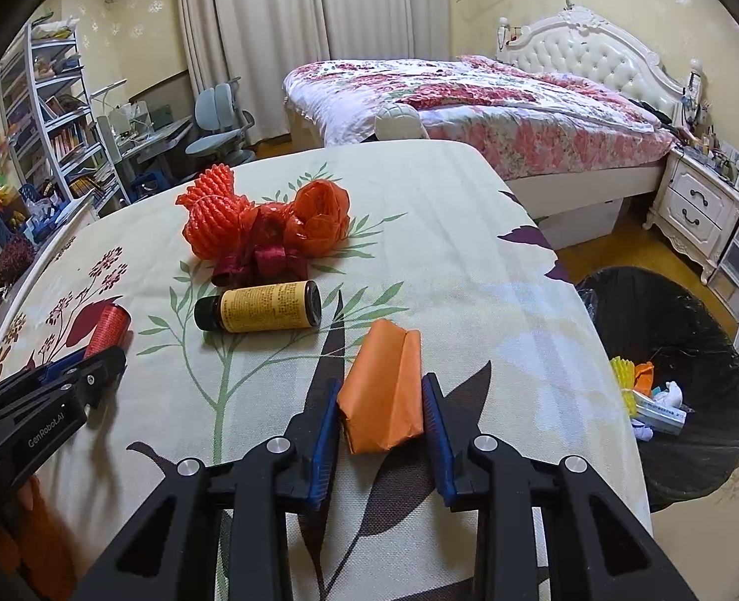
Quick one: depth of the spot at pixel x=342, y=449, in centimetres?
11.3 centimetres
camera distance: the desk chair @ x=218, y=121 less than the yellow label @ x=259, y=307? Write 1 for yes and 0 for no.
0
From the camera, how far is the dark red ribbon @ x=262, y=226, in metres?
0.175 metres
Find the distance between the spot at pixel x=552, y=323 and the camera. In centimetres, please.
14.8 centimetres
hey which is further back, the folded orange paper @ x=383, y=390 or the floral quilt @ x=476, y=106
the floral quilt
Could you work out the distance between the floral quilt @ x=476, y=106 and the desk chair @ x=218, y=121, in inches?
86.7 inches
